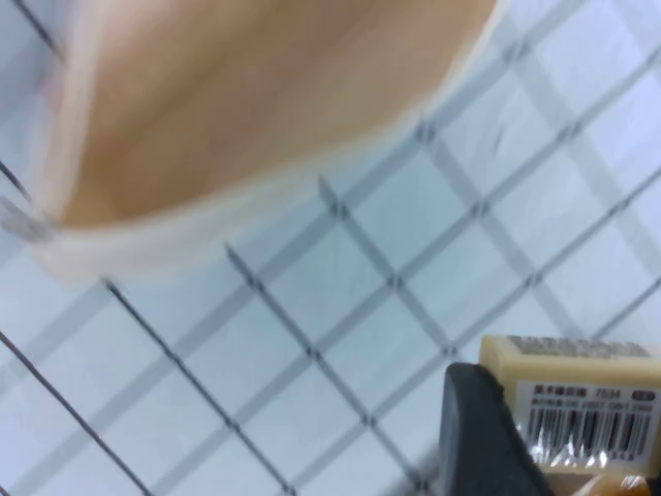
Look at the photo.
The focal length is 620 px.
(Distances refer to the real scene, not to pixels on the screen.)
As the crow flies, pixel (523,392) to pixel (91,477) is 0.240m.
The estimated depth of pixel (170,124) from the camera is 0.255m.
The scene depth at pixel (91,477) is 0.284m.
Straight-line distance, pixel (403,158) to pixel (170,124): 0.101m.
